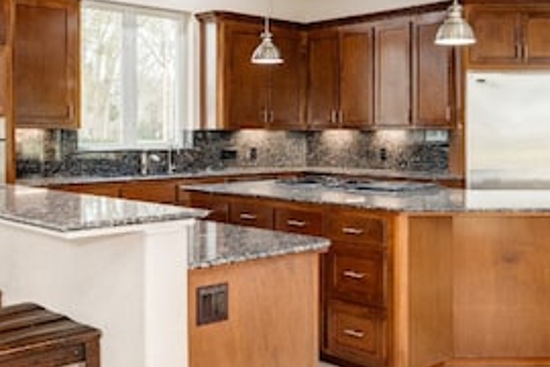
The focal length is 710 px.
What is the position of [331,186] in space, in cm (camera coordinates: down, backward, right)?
(2, -473, 38)

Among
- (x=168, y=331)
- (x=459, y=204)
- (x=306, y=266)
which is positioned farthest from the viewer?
(x=459, y=204)

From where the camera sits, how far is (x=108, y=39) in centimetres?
616

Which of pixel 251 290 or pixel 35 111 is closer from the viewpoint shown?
pixel 251 290

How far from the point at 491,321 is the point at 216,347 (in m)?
2.14

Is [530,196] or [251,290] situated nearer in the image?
[251,290]

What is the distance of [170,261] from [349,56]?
502 cm

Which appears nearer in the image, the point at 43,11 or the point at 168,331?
the point at 168,331

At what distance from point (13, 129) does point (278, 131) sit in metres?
2.98

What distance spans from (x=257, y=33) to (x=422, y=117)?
6.00 feet

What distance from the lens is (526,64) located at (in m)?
5.47

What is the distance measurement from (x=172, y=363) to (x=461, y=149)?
4149mm

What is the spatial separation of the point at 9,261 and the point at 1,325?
0.64 m

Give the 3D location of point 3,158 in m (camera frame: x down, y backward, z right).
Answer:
(-0.18, -4.78, -1.78)

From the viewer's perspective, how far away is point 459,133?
5.74 m

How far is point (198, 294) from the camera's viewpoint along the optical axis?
2102 millimetres

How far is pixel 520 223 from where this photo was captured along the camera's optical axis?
12.2 ft

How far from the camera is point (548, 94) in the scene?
5.47m

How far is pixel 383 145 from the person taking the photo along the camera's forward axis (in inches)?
269

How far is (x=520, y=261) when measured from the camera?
3.76 meters

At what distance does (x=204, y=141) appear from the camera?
22.3ft

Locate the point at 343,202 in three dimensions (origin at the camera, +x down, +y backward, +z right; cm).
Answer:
(10, -373, 37)

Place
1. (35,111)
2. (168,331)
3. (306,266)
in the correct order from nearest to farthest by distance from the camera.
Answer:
(168,331), (306,266), (35,111)
